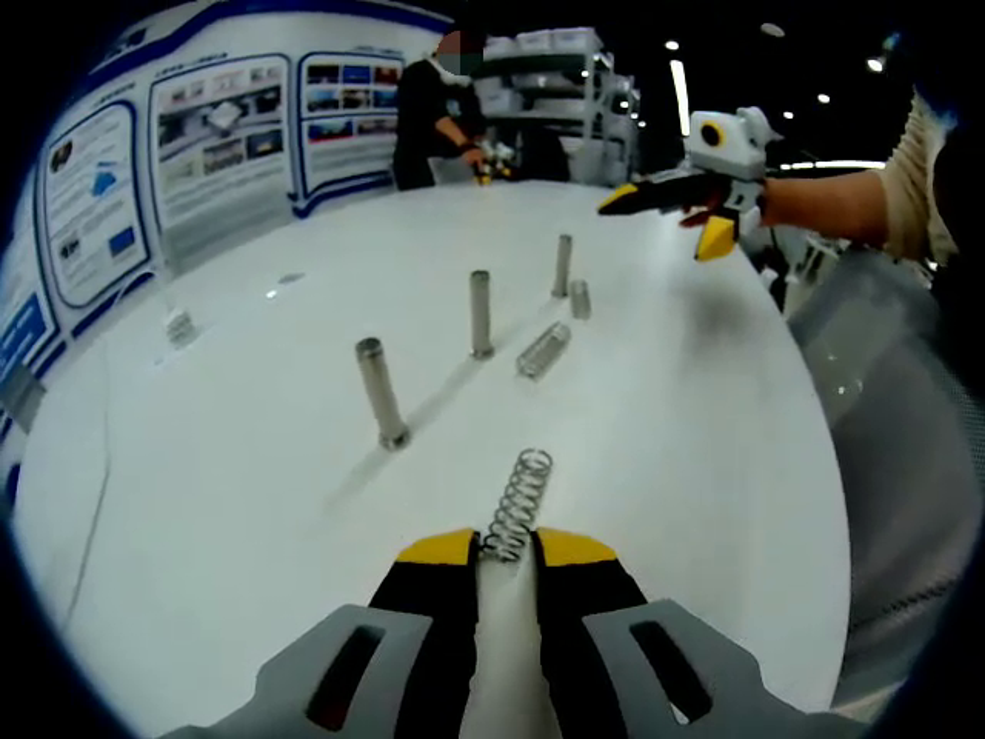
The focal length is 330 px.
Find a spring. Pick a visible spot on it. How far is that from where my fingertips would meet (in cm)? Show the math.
Where the fingertips would meet: pixel (507, 529), depth ≈ 11.6 cm
Spring: pixel (511, 527), depth ≈ 11.9 cm
Forward = object depth - fingertip depth = 11.9 - 11.6 = 0.3 cm
Right of the fingertips ≈ 0.2 cm
Down from the fingertips ≈ 0.1 cm
Total distance = √(forward² + right² + down²) = √(0.3² + 0.2² + 0.1²) = 0.4 cm
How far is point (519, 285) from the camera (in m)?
0.318
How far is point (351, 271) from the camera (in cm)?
36.3
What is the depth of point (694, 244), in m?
0.561
